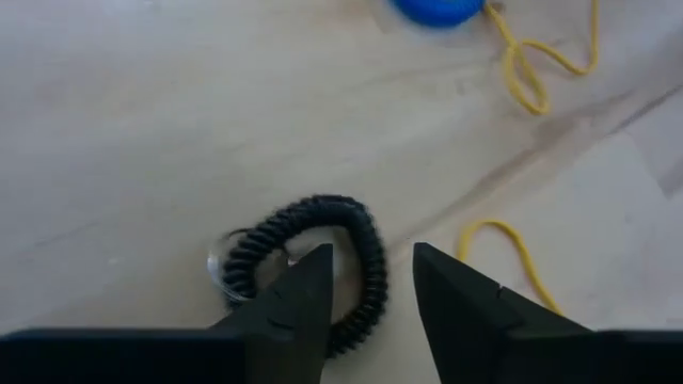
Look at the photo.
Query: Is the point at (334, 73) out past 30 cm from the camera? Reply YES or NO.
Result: NO
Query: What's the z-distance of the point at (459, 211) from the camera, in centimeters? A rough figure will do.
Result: about 13 cm
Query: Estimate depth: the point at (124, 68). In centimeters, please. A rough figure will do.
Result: about 11 cm
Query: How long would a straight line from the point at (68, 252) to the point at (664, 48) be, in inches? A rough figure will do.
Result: about 12 in
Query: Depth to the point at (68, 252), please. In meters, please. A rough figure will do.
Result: about 0.09 m
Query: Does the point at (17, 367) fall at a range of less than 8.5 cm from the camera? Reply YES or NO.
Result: YES
